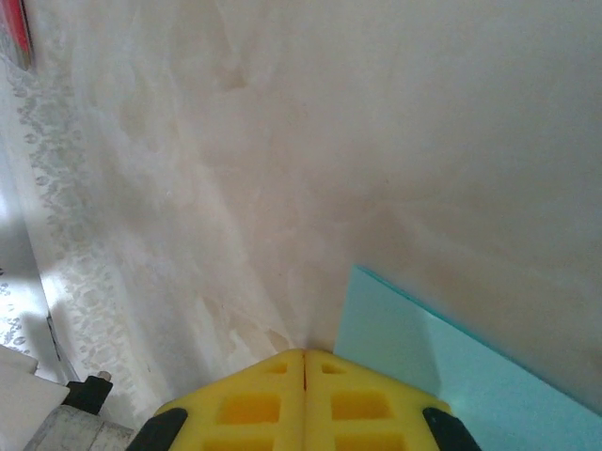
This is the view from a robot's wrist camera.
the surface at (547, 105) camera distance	2 in
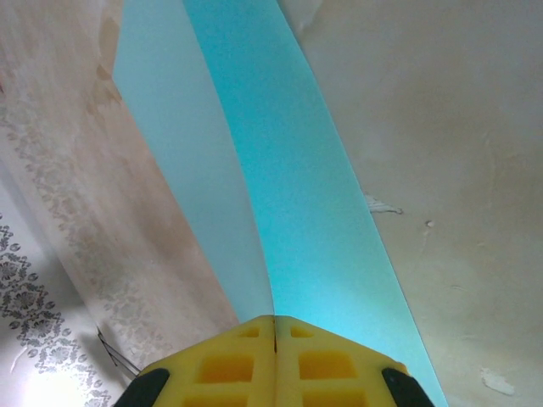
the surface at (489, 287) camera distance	3 in
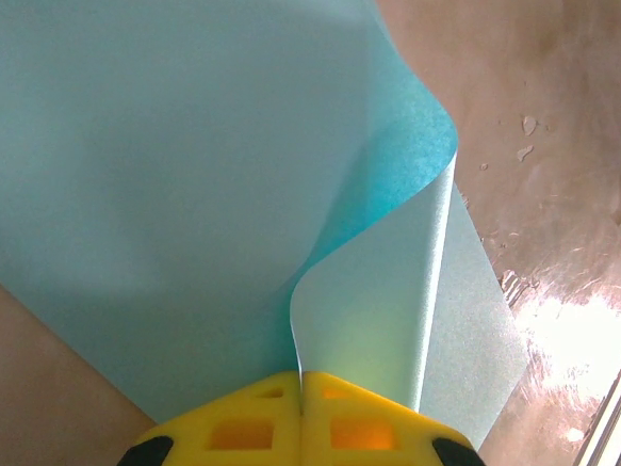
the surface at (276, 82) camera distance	4 in
